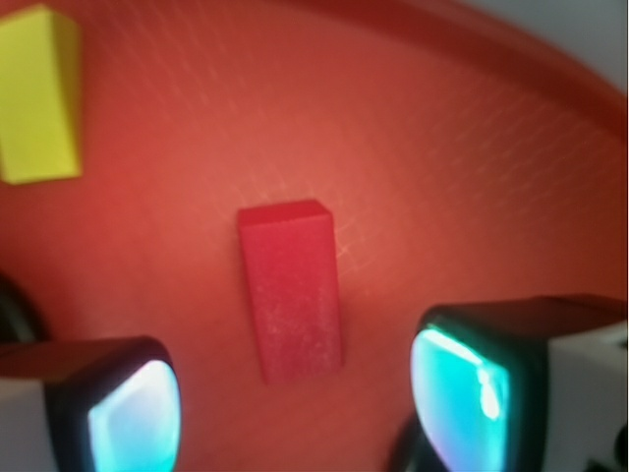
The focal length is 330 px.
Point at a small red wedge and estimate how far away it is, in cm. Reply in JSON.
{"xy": [290, 290], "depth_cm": 11.0}
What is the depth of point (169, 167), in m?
0.120
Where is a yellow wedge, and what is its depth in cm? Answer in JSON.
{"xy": [38, 92], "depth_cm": 10.6}
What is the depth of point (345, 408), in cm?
12.4
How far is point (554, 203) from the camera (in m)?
0.140
